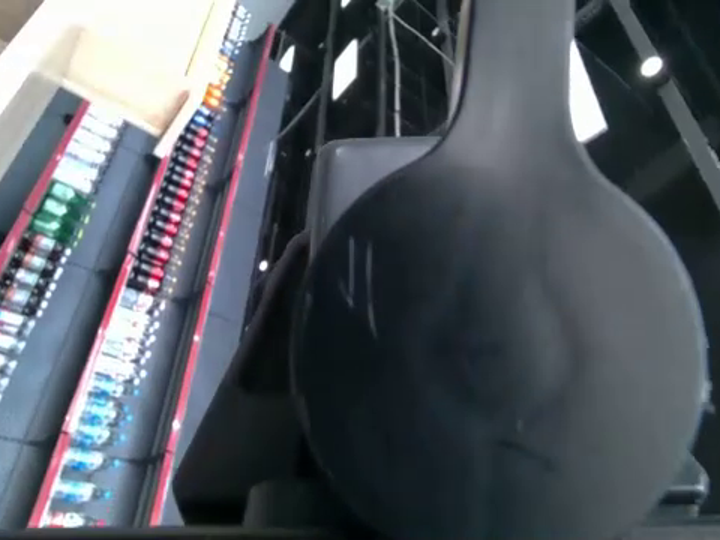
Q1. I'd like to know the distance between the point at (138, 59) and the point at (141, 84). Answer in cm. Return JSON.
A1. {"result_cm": 4.2}

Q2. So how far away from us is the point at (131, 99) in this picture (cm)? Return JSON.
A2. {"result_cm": 76.0}

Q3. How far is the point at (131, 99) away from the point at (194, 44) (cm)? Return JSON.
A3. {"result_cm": 13.3}

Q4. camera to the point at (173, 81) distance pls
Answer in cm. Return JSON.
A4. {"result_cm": 73.5}

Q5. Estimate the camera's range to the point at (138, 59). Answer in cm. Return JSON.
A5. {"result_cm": 70.8}

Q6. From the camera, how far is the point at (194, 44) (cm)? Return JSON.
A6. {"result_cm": 76.9}

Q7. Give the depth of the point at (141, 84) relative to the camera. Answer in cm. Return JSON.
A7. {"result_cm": 74.0}

